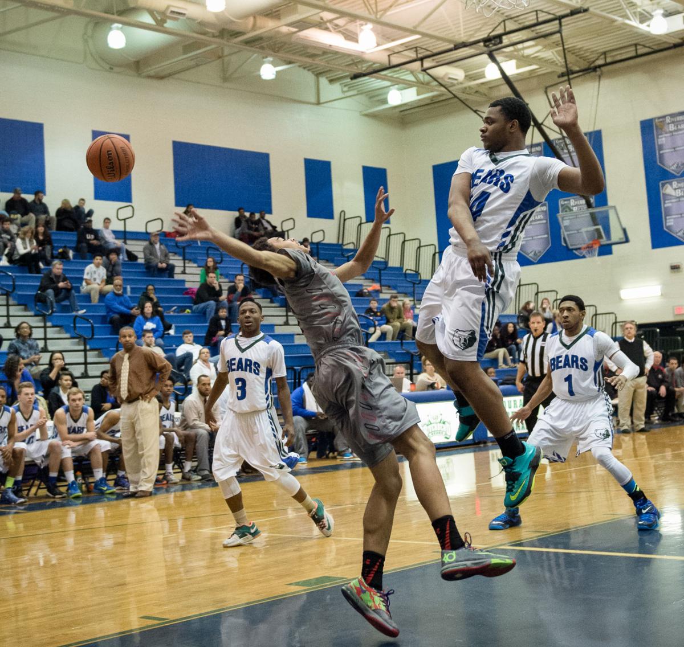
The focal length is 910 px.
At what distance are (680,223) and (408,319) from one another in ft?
26.2

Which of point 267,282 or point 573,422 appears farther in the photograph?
point 573,422

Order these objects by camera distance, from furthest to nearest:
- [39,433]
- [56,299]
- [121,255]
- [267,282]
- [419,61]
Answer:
1. [419,61]
2. [121,255]
3. [56,299]
4. [39,433]
5. [267,282]

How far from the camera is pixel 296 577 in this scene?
5484 mm

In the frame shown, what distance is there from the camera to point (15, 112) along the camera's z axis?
63.9 ft

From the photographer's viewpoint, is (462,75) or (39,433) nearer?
(39,433)

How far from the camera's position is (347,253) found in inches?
975

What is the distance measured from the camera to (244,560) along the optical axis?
627 centimetres

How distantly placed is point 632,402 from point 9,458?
11335 millimetres

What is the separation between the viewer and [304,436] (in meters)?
13.0

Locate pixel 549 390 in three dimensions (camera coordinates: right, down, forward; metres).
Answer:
(1.72, 0.56, 7.50)

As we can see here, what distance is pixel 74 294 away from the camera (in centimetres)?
1628

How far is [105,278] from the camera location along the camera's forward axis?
663 inches

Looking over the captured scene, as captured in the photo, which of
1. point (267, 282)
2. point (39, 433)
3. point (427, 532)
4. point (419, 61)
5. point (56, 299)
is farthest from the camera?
point (419, 61)

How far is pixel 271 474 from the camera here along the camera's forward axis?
23.7ft

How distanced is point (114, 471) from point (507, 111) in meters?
8.96

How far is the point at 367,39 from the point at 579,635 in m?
16.9

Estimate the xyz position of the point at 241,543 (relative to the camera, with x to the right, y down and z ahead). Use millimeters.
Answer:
(-770, 1686, 6938)

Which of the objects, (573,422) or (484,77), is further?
(484,77)

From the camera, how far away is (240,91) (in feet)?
78.2

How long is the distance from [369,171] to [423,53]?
16.6 feet

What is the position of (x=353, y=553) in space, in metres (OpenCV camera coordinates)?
(0.08, 1.57, 6.19)

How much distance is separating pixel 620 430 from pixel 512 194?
13.2 metres
